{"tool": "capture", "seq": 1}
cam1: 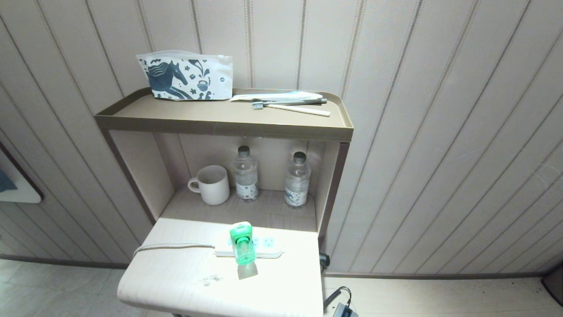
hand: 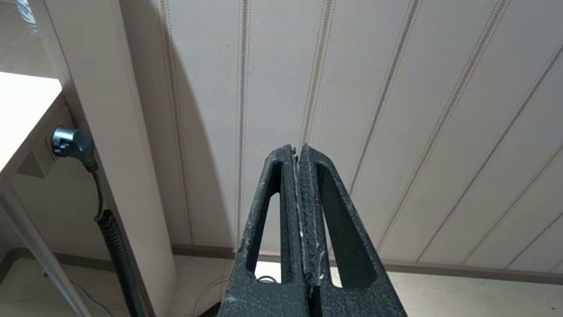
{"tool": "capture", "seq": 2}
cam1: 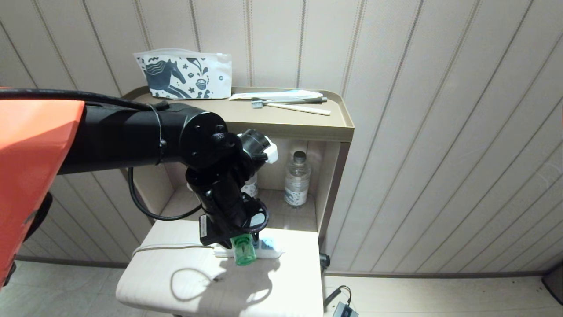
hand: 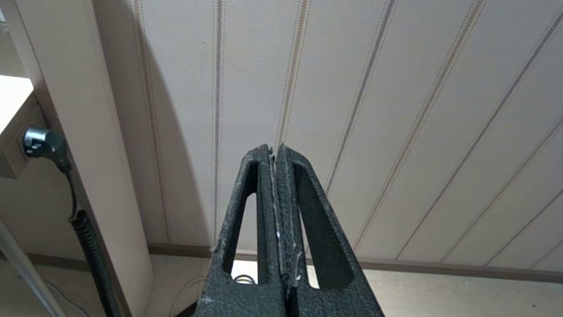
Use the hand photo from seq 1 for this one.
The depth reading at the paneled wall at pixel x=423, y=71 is 60.2 centimeters.
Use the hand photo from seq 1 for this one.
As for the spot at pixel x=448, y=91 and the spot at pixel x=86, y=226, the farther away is the spot at pixel x=86, y=226.
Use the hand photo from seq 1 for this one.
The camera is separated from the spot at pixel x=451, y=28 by 55.0 centimeters.
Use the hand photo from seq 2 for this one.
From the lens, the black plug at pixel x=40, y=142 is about 39.1 centimeters away.
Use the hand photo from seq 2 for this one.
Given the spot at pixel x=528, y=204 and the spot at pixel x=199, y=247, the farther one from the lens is the spot at pixel x=199, y=247.
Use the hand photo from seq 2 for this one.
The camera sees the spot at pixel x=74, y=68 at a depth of 46.5 centimeters.
